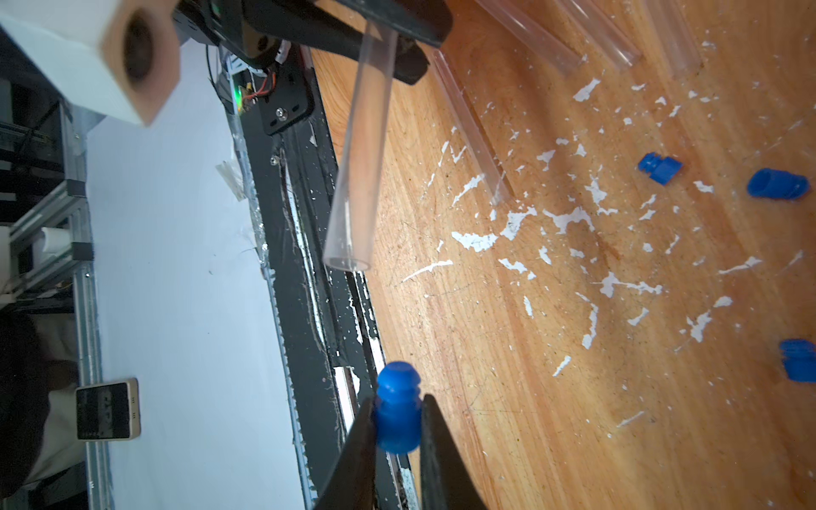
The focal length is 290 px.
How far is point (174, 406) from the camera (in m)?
0.39
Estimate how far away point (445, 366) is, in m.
0.25
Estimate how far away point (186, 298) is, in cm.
39.2
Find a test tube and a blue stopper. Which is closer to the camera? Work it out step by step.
Test tube: pixel (565, 60), depth ≈ 23.3 cm
Blue stopper: pixel (398, 406), depth ≈ 8.4 cm
Compare the depths: 8.4 < 23.3
Answer: blue stopper
